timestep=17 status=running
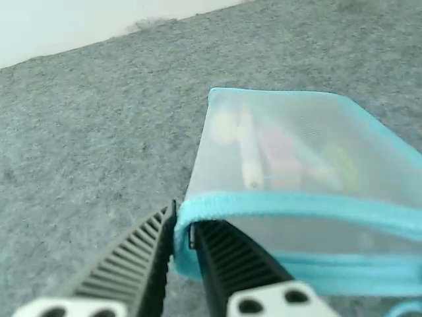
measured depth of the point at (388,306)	17 centimetres
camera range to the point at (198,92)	32 centimetres
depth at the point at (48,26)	39 centimetres
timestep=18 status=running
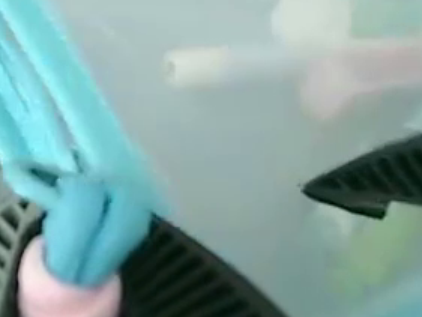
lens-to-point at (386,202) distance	17 centimetres
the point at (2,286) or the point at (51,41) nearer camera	the point at (2,286)
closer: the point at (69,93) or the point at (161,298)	the point at (161,298)
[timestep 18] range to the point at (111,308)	10 centimetres
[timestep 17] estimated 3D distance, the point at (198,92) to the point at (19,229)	21 centimetres
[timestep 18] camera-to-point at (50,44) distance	14 centimetres
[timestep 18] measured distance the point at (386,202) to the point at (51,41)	9 centimetres
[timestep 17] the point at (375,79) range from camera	30 centimetres
